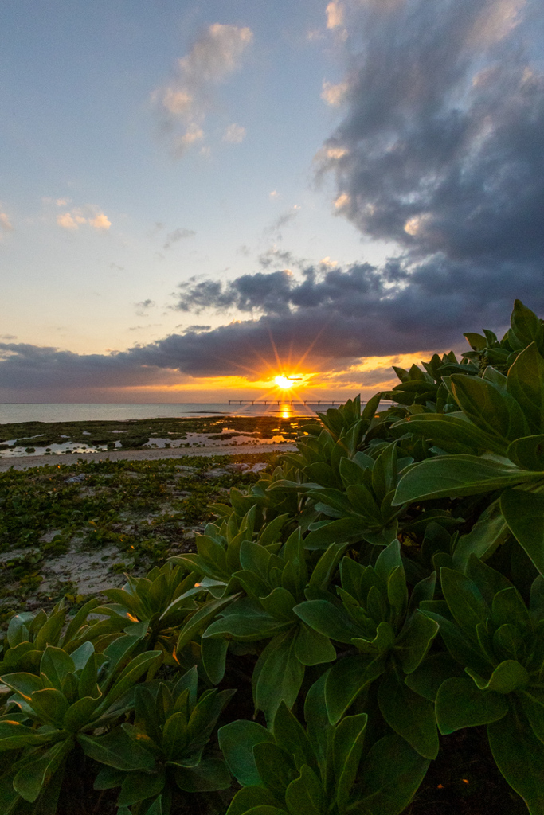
Q: How far back from the lens is the thick green leaf at (456, 478)? A rough figure will do.
A: Depth: 0.48 meters.
